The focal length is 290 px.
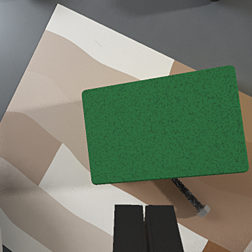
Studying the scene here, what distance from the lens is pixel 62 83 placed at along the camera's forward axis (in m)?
0.26

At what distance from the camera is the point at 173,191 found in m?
0.23

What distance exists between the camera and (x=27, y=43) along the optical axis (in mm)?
265

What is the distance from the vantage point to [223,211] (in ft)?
0.72

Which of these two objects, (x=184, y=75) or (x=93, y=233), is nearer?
(x=184, y=75)

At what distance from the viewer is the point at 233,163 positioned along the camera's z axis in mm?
181

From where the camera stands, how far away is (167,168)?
0.19m

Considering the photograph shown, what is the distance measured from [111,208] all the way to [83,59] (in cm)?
12.7

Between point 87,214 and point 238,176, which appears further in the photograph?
point 87,214

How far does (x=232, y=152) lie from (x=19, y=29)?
0.695ft

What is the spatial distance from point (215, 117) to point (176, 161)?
0.123 feet

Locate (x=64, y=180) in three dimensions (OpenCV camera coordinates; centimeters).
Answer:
(-5.3, 4.7, 25.3)

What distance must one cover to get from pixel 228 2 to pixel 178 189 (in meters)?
0.15

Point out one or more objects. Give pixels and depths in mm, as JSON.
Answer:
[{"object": "sponge", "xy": [166, 128], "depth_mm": 191}, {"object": "bolt", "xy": [192, 199], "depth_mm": 219}]

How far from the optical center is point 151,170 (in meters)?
0.19

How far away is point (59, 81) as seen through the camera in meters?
0.26

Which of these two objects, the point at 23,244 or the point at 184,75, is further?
the point at 23,244

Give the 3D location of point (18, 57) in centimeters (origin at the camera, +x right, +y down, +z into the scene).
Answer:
(-9.9, -6.3, 26.7)
